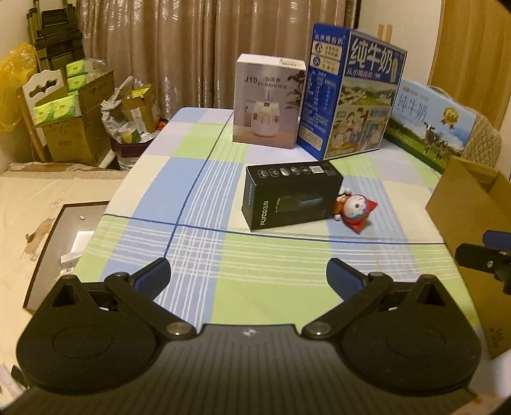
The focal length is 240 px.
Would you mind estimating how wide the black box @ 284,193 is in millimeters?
about 86 mm
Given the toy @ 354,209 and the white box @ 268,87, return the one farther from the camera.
the white box
